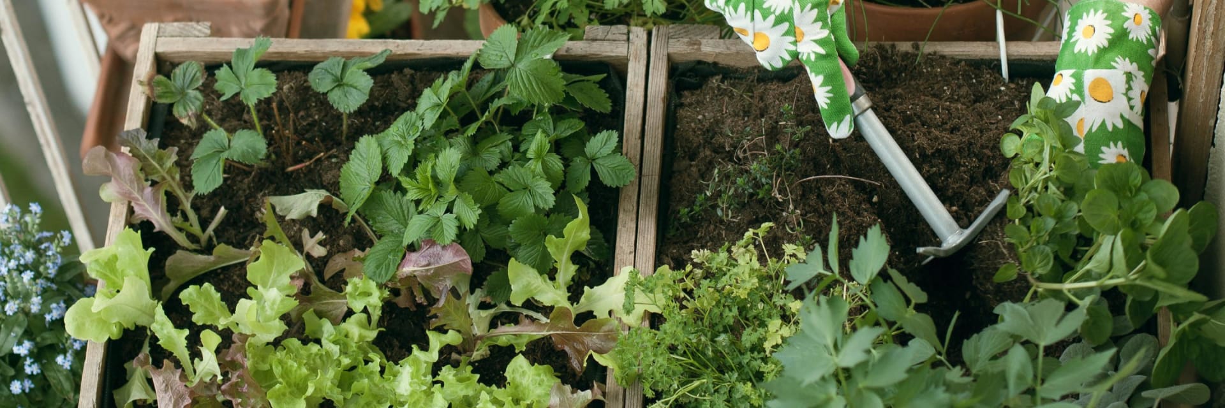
Of the steel garden tool and the weathered wood slat near x=363, y=49, the one nearer the lens is the steel garden tool.
Tip to tip, the weathered wood slat near x=363, y=49 measures about 41.5 centimeters.
